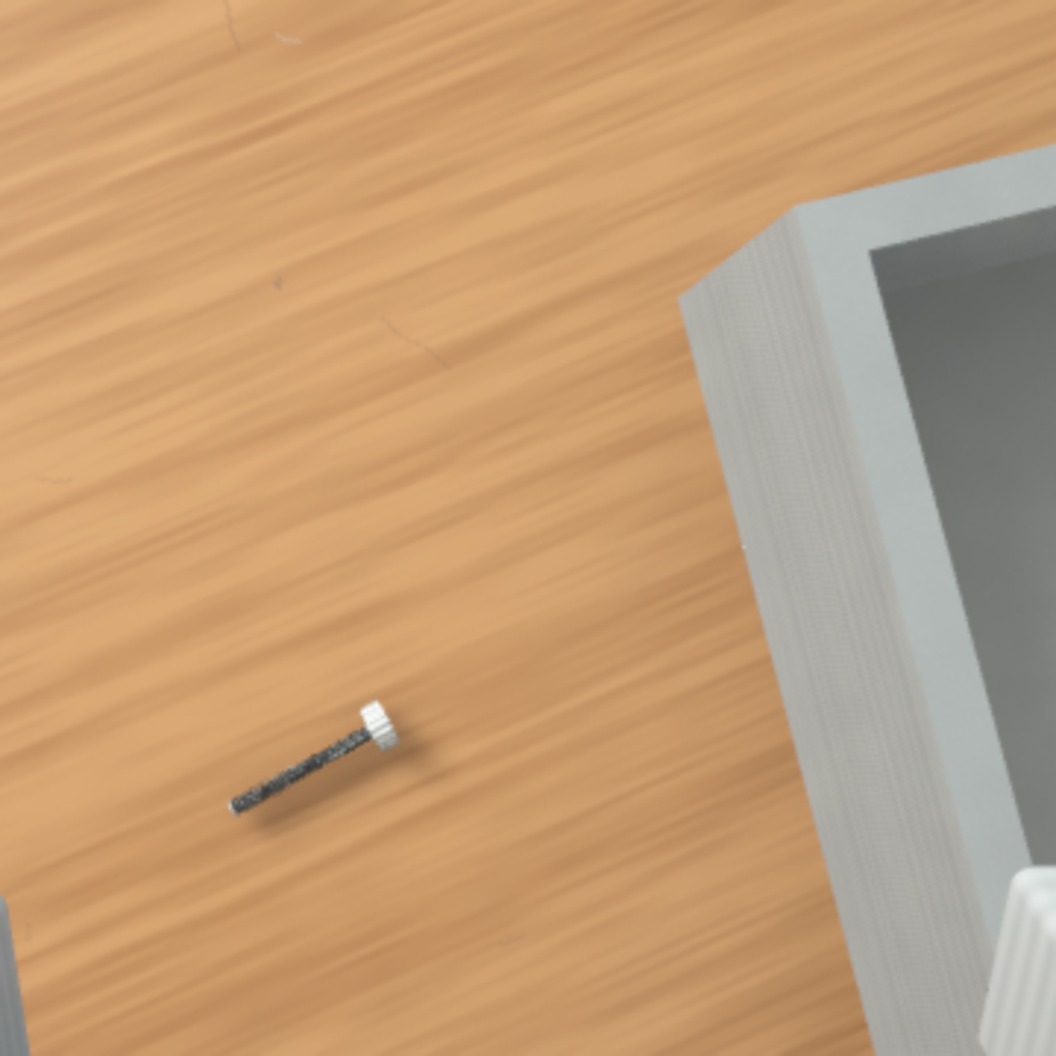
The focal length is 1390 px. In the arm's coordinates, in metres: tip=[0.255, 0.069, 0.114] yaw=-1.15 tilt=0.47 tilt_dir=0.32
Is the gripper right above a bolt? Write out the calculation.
Bolt: pixel (324, 758)
Spot straight below the gripper: (400, 787)
Error right in the picture ≈ -0.012 m
Error up in the picture ≈ 0.005 m
Picture right, in the arm's axes = (cos(yaw), sin(yaw)) = (cos(-1.15), sin(-1.15)) = (0.408, -0.913)
Picture up, in the arm's axes = (-sin(yaw), cos(yaw)) = (0.913, 0.408)
Move = error right × picture right + error up × picture up = -0.012 × (0.408, -0.913) + 0.005 × (0.913, 0.408) = (0.000, 0.013) m
Target = tip + move = (0.255, 0.069) + (0.000, 0.013) = (0.255, 0.082) m
Distance to move = √(0.000² + 0.013²) = 0.013 m
Lined up (within 0.02 m)? 0.013 < 0.02, so yes
